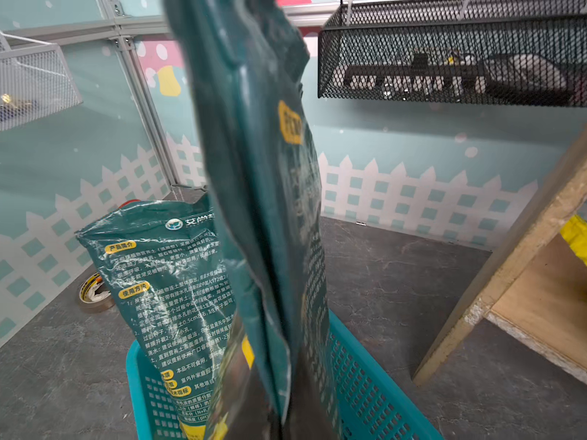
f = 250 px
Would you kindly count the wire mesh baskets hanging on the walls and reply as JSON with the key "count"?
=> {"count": 2}
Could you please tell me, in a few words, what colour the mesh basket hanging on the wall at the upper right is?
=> Black
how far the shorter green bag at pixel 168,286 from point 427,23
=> As the crow flies, the shorter green bag at pixel 168,286 to point 427,23 is 477 mm.
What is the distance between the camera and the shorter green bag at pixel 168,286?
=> The depth of the shorter green bag at pixel 168,286 is 268 mm.
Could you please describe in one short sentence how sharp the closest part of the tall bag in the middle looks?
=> The closest part of the tall bag looks blurry and out of focus.
